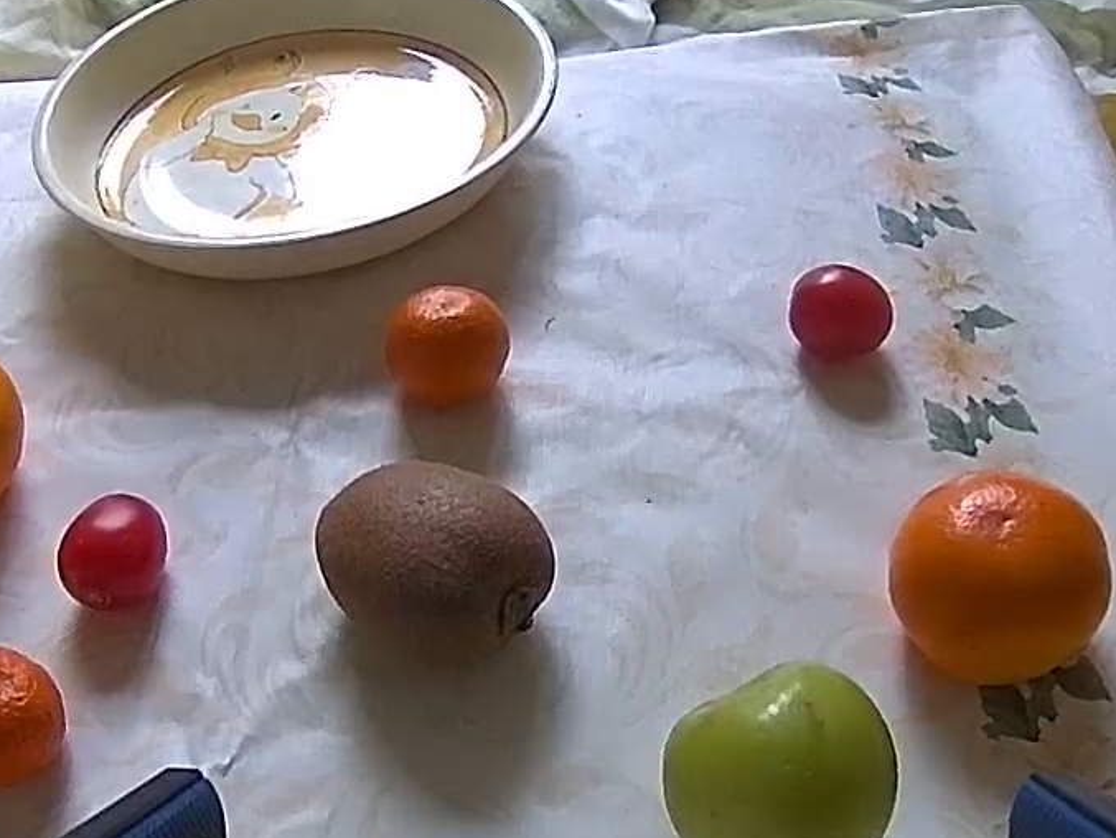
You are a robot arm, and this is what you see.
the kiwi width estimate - 6 centimeters.
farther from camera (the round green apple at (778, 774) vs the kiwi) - The kiwi.
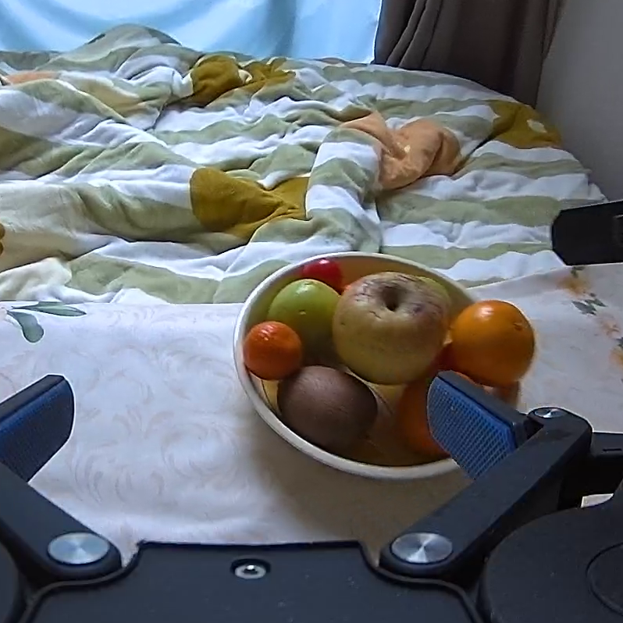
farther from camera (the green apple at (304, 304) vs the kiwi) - The green apple.
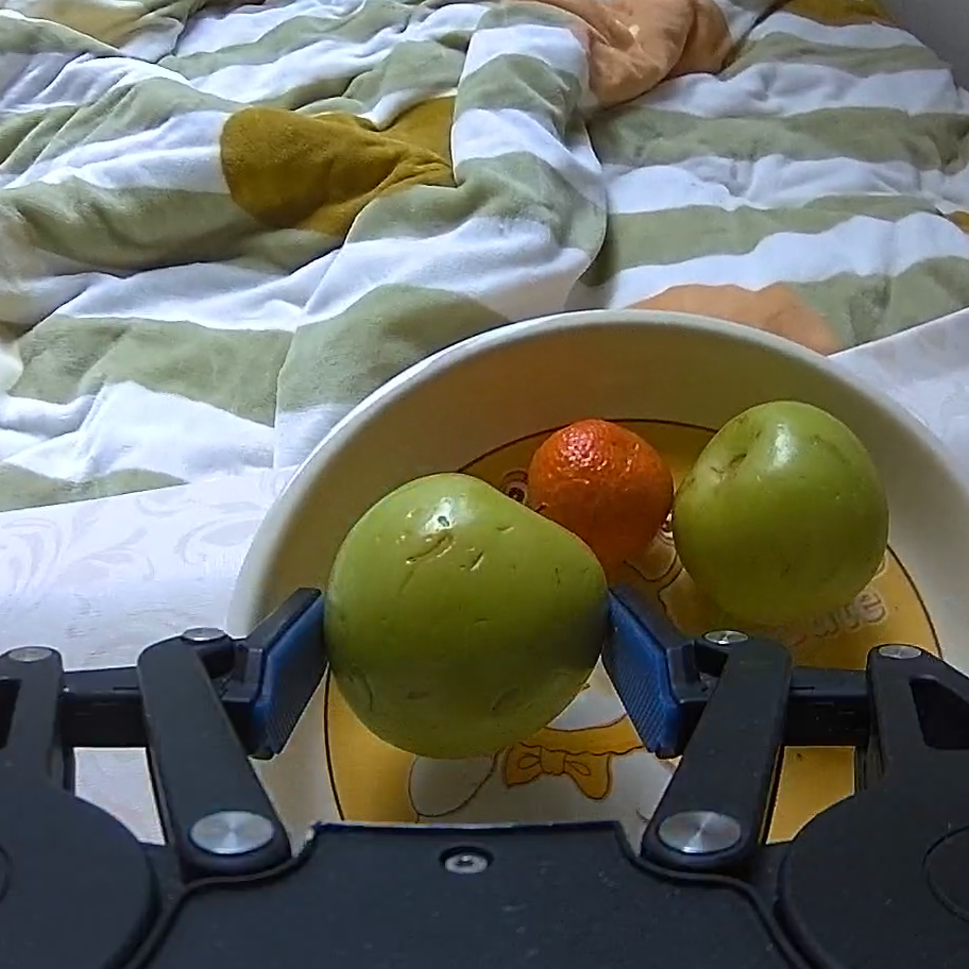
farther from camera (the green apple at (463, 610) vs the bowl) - The bowl.
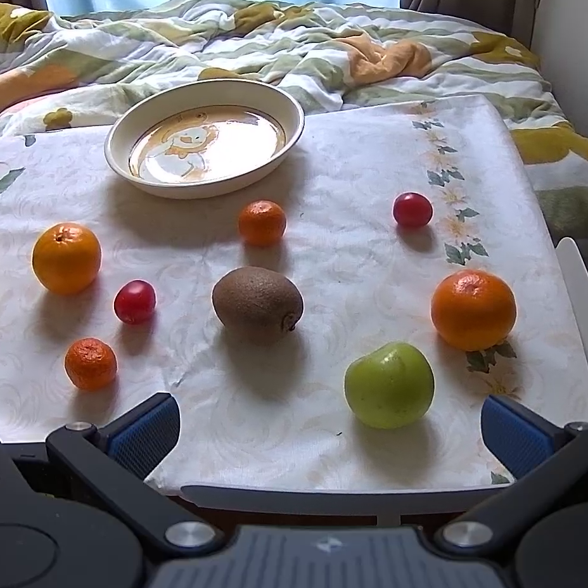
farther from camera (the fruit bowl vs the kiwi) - The fruit bowl.
